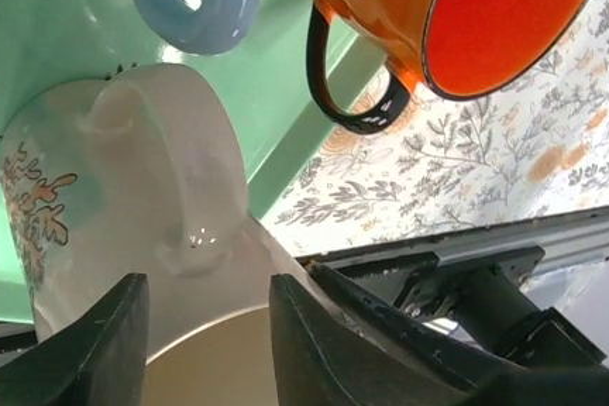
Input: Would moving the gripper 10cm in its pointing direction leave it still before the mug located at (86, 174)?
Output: No.
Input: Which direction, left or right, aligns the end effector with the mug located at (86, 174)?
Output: Left.
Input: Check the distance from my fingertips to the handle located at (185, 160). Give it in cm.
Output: 3.3cm.
